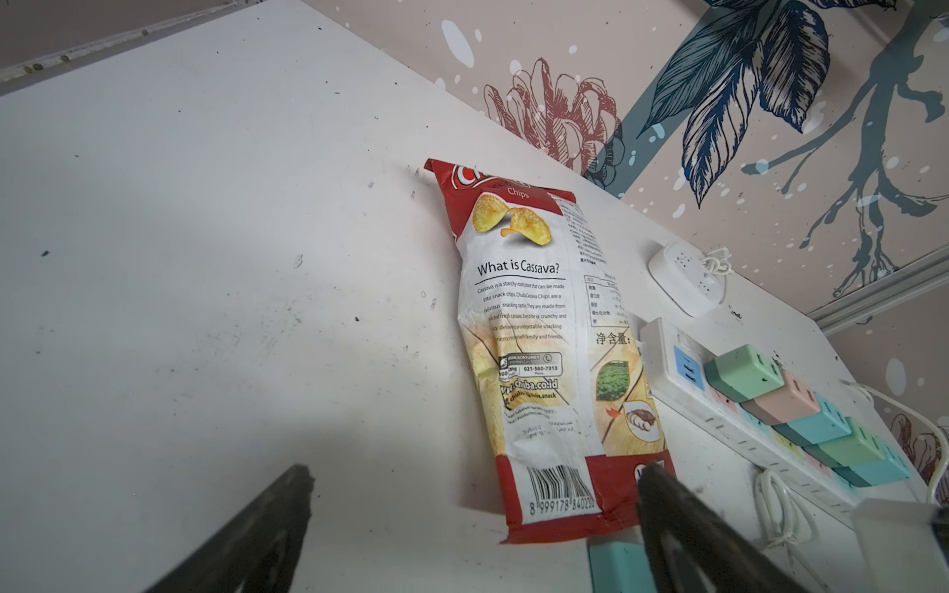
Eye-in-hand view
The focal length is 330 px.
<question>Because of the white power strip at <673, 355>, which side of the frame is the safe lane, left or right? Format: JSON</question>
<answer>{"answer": "left"}</answer>
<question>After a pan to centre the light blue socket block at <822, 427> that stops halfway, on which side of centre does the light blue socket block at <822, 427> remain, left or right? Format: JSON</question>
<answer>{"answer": "right"}</answer>
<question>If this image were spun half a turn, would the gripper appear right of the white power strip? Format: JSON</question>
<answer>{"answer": "yes"}</answer>
